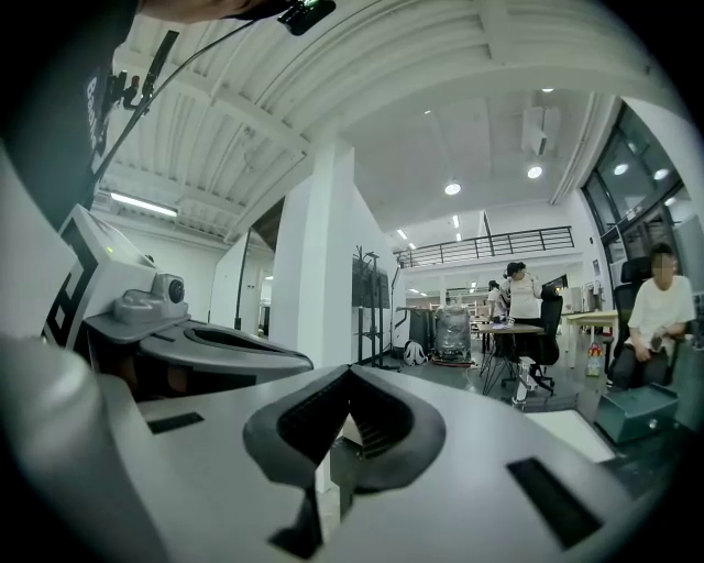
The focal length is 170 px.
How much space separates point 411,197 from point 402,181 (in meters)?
0.88

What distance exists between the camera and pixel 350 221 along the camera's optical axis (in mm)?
1073

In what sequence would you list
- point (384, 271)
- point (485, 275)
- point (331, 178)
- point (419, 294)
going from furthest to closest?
point (419, 294) → point (485, 275) → point (384, 271) → point (331, 178)

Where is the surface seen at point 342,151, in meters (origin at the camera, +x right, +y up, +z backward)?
(-0.072, 1.018, -1.075)

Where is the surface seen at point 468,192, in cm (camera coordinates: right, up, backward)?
(427.4, 336.8, -496.8)

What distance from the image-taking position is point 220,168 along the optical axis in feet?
4.93

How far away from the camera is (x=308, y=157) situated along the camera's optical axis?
4.431 feet

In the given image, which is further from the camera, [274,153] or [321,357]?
[274,153]

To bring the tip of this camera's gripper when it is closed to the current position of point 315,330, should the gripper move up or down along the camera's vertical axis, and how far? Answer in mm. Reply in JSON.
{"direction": "down", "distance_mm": 185}

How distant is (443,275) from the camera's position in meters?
5.38

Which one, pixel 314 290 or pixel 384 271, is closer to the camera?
pixel 314 290

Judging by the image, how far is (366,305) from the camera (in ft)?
7.44

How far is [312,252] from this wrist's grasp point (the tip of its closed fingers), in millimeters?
893

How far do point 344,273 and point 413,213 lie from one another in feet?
21.14

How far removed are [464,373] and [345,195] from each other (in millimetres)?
2726

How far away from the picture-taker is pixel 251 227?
8.324 ft

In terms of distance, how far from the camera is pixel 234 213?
2.23 m

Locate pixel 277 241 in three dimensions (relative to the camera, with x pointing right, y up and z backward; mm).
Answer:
(-812, 469, -1706)

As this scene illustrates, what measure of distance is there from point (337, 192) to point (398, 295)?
316.7 cm

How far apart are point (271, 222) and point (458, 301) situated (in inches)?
140.04

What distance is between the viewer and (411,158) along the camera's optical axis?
3.97 m

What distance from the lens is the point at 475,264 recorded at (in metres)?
4.76

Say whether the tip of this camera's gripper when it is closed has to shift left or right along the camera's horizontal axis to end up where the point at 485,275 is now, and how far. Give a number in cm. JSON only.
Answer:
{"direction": "right", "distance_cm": 467.1}

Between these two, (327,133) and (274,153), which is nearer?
(327,133)

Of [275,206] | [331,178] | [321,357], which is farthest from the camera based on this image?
[275,206]

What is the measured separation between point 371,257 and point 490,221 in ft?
18.63

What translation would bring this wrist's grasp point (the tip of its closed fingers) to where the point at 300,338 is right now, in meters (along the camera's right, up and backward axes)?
(-0.281, -0.251, -0.785)
